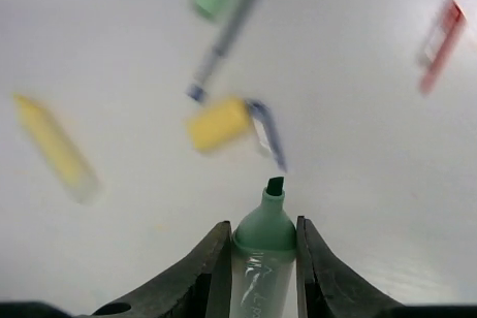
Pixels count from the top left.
What's the depth to the yellow highlighter @ (61, 153)?
A: 0.925 m B: 0.538 m C: 0.312 m D: 1.592 m
Answer:
C: 0.312 m
Width of the yellow highlighter @ (61, 153) please.
A: 0.023 m B: 0.012 m
Answer:
A: 0.023 m
What is the length of the yellow highlighter @ (61, 153) at its widest or tallest, whichever is longer?
A: 0.151 m B: 0.101 m
Answer:
B: 0.101 m
